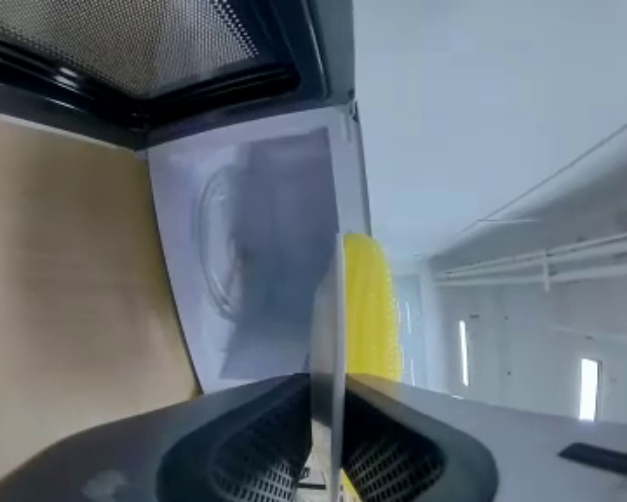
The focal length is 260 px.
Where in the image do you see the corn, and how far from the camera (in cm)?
(368, 309), 13.2 cm

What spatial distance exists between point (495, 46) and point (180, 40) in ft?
2.004

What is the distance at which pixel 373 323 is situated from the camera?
0.431ft

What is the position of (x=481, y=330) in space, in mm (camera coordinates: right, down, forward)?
(3026, 1442, 4175)

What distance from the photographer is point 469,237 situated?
9.139 feet

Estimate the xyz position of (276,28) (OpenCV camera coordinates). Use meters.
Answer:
(-0.021, -0.123, 0.118)

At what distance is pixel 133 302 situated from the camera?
23.8cm

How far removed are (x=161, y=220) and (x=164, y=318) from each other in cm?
11.4

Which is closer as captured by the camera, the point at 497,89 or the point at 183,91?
the point at 183,91

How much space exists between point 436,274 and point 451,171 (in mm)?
4358

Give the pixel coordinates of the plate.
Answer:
(326,323)

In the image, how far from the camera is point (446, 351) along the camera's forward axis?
4.690m

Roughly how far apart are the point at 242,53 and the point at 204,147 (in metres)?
0.130

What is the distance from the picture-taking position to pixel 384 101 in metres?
0.603

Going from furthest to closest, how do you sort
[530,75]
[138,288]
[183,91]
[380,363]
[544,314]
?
[544,314] → [530,75] → [138,288] → [183,91] → [380,363]

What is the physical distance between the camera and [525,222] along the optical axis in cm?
206.2

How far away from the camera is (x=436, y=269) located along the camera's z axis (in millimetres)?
4902

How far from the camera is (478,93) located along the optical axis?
54.9 cm

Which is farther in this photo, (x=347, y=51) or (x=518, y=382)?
(x=518, y=382)
